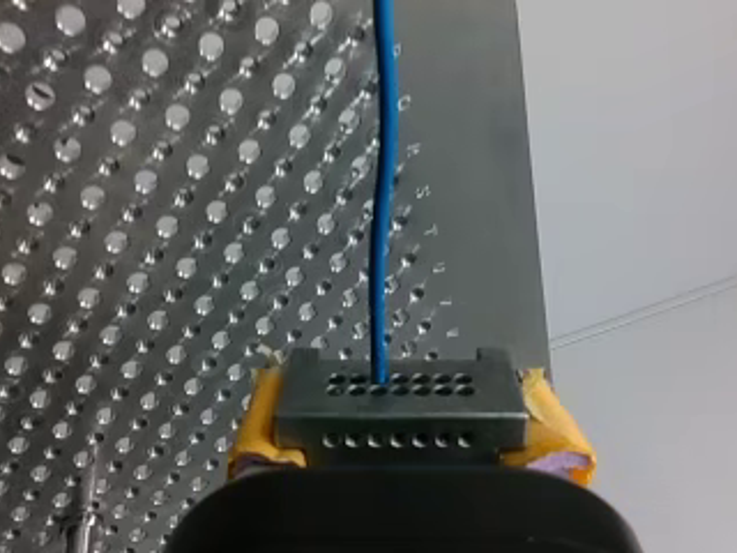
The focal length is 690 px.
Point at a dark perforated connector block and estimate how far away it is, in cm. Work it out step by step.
Location: (443, 418)
Endpoints: (277, 407), (523, 407)
Apparent size = 523 - 277 = 246 px
Real size ≈ 4.0 cm
Distance from the camera = focal length × real size / apparent size = 690 × 4.0 / 246 = 11.2 cm
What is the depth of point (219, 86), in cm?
25.0
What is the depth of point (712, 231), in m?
1.088
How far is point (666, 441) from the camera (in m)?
1.032
